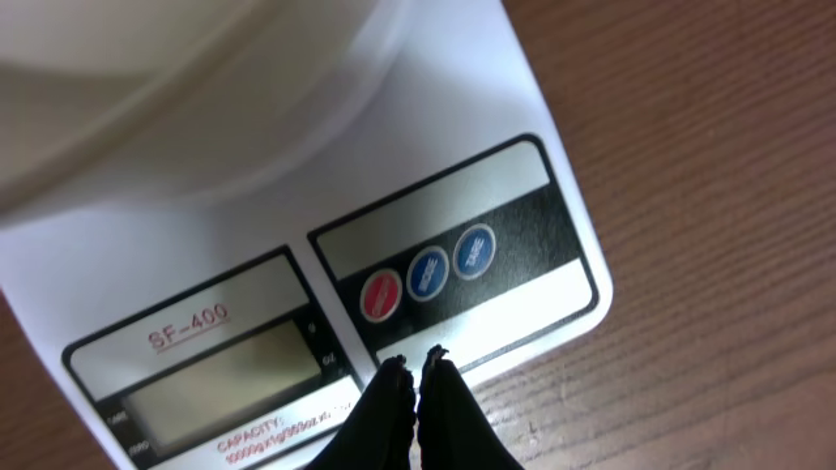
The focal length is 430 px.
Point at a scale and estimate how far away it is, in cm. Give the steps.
Location: (216, 315)
Endpoints: (61, 388), (560, 139)
Apparent size = √((560 − 61)² + (388 − 139)²) = 558 px
Actual size ≈ 15.1 cm
Distance = focal length × actual size ÷ apparent size = 430 × 15.1 ÷ 558 = 11.6 cm
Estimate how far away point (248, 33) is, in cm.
9.8
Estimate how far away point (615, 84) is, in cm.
13.5
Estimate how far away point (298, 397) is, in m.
0.12
